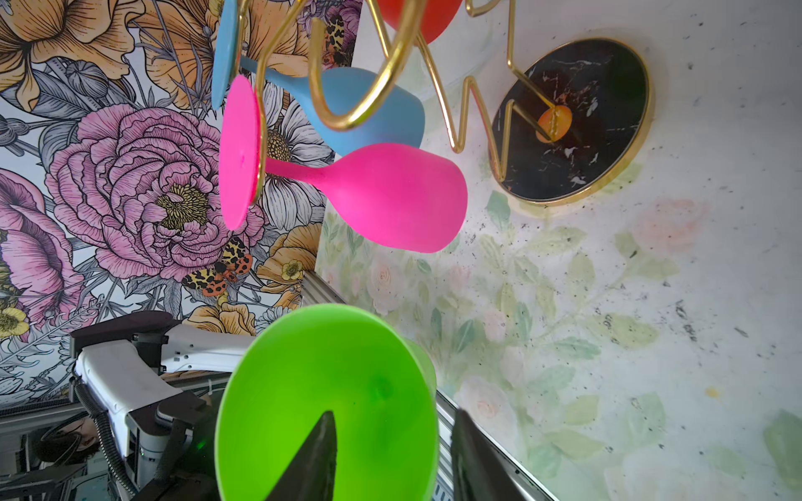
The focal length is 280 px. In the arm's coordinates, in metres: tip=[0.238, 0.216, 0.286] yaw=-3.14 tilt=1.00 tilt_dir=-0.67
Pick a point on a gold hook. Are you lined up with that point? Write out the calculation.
Gold hook: at (360, 112)
Spot straight below the gripper: (612, 337)
Gap right in the image ≈ 0.021 m, ignoring height (the point only appears left of the landing spot because of the viewpoint)
Gap up in the image ≈ 0.083 m
Image right, in the arm's axes = (cos(yaw), sin(yaw)) = (cos(-3.14), sin(-3.14)) = (-1.000, -0.002)
Image up, in the arm's axes = (-sin(yaw), cos(yaw)) = (0.002, -1.000)
Move = gap right × image right + gap up × image up = 0.021 × (-1.000, -0.002) + 0.083 × (0.002, -1.000) = (-0.021, -0.083) m
Target = tip + move = (0.238, 0.216) + (-0.021, -0.083) = (0.217, 0.133) m
Length of the move = √((-0.021)² + (-0.083)²) = 0.086 m
Lined up (within 0.02 m)? 0.086 ≥ 0.02, so no
